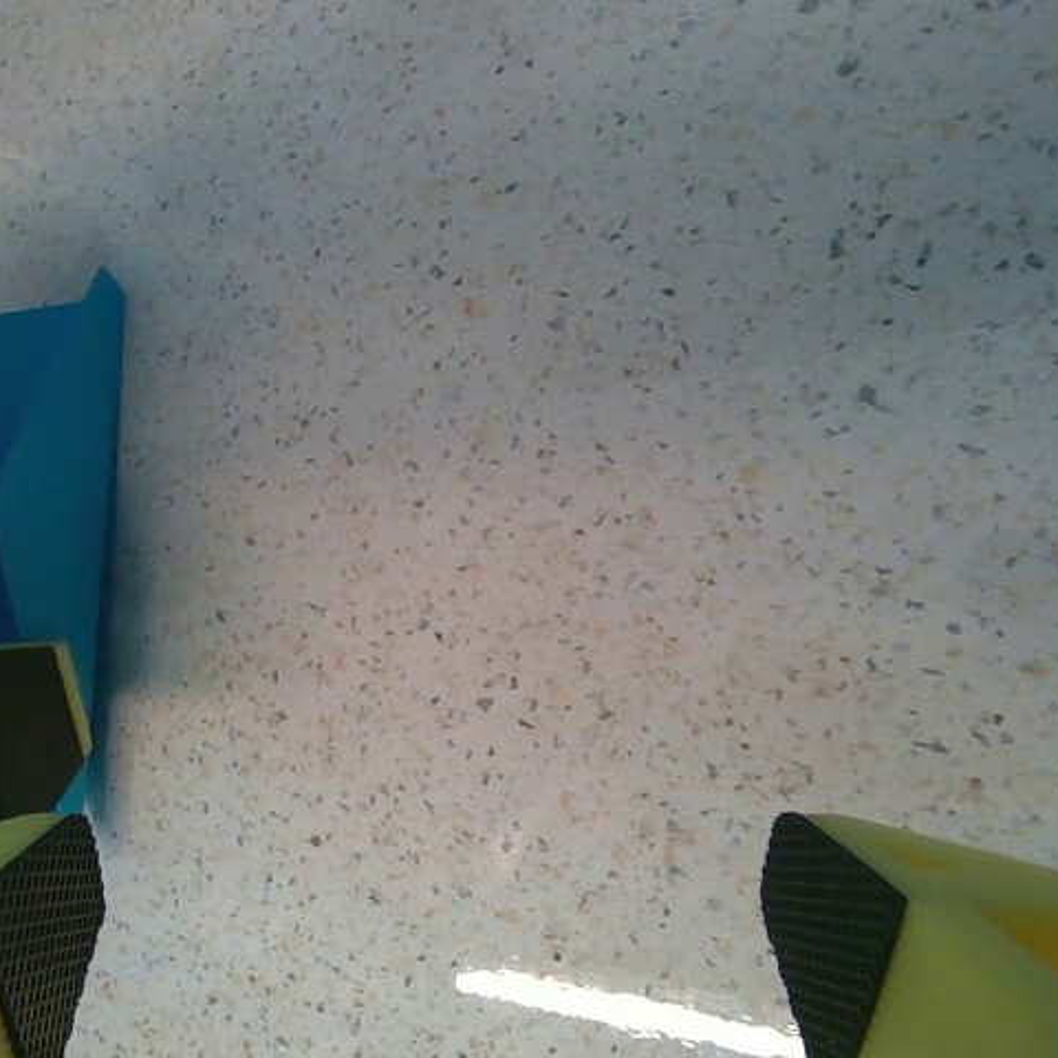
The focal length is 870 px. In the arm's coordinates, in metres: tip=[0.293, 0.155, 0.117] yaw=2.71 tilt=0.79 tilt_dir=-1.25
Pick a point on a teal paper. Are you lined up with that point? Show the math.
Teal paper: pixel (12, 541)
Spot straight below the gripper: (722, 735)
Gap right in the image ≈ -0.196 m
Gap up in the image ≈ 0.050 m
Image right, in the arm's axes = (cos(yaw), sin(yaw)) = (cos(2.71), sin(2.71)) = (-0.908, 0.418)
Image up, in the arm's axes = (-sin(yaw), cos(yaw)) = (-0.418, -0.908)
Move = gap right · image right + gap up · image up = -0.196 · (-0.908, 0.418) + 0.050 · (-0.418, -0.908) = (0.157, -0.127) m
Goal = tip + move = (0.293, 0.155) + (0.157, -0.127) = (0.450, 0.028) m
Length of the move = √(0.157² + (-0.127)²) = 0.202 m
Lined up (within 0.02 m)? 0.202 ≥ 0.02, so no
